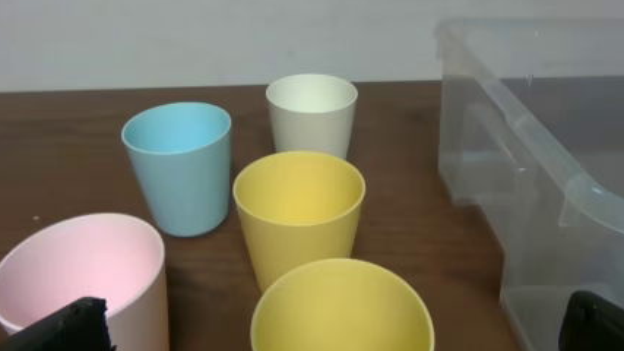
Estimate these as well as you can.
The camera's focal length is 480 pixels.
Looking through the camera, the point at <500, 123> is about 10.3 inches away.
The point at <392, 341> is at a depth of 8.9 inches.
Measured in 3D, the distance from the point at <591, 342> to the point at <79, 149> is 18.9 inches.
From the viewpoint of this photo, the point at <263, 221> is 10.0 inches away.
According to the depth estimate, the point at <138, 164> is 12.6 inches from the camera.
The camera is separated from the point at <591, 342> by 2.9 inches.
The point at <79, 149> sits 18.5 inches from the camera.
